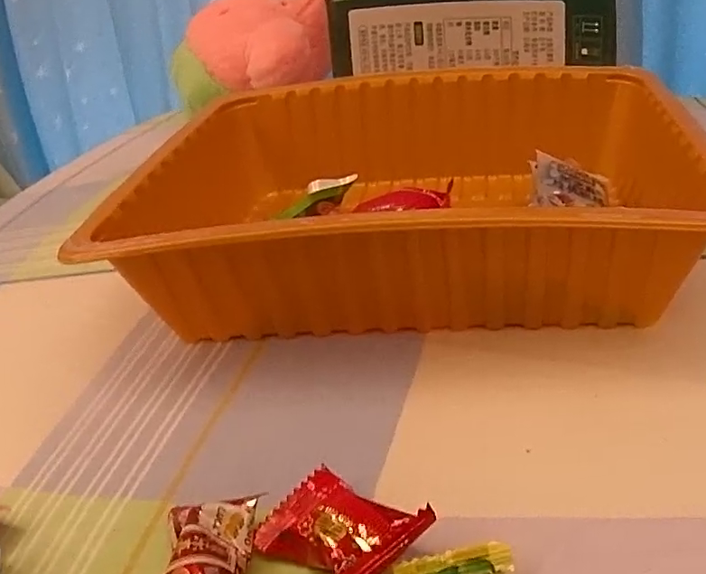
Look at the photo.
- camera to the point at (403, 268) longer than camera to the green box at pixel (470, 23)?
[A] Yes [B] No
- B
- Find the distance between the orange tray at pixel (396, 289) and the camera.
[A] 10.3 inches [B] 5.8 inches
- A
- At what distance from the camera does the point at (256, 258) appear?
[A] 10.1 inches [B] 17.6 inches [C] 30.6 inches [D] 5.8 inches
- A
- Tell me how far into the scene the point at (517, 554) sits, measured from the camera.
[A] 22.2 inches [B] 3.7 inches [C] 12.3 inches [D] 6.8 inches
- D
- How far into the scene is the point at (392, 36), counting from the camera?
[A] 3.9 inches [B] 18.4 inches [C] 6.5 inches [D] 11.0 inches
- B
